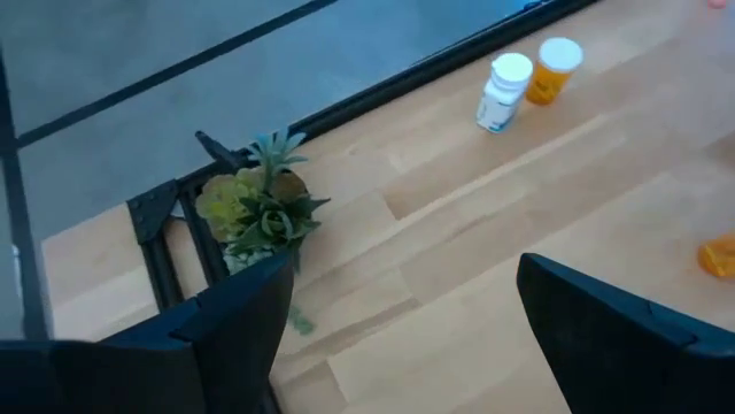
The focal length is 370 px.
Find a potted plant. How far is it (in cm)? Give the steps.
Location: (258, 213)
Edges: (207, 222), (304, 185)
Size in the image = √((304 − 207)² + (222 − 185)²) = 104 px
True size ≈ 10.0 cm
Distance from the camera = focal length × true size ÷ size in the image = 370 × 10.0 ÷ 104 = 35.6 cm
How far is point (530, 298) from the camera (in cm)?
10.0
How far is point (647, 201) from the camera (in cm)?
40.3
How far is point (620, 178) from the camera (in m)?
0.416
